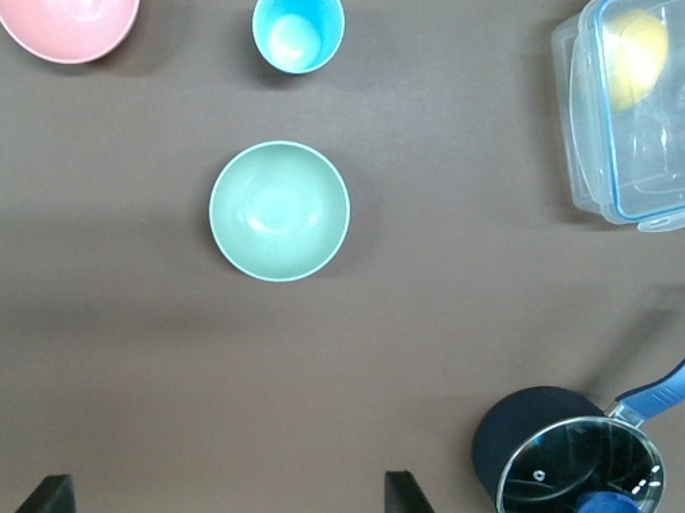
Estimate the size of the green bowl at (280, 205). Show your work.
Physical size ≈ 13.7 cm
Opposite edges: (209, 211), (349, 211)
Apparent size = 349 - 209 = 140 px
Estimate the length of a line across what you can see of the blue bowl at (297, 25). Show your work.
Physical size ≈ 8.3 cm
Opposite edges: (252, 24), (343, 24)
Apparent size = 343 - 252 = 91 px
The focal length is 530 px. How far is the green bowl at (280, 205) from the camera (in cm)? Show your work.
Depth = focal length · physical size / apparent size = 530 · 13.7 / 140 = 51.9 cm
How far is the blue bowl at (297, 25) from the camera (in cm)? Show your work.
Depth = focal length · physical size / apparent size = 530 · 8.3 / 91 = 48.3 cm
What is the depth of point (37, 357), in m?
0.600
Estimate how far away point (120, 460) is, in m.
0.633
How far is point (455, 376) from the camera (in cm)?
60.8
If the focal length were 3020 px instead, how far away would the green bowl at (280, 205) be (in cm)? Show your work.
Depth = focal length · physical size / apparent size = 3020 · 13.7 / 140 = 295.5 cm
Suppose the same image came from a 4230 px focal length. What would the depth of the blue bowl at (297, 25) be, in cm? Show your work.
Depth = focal length · physical size / apparent size = 4230 · 8.3 / 91 = 385.8 cm
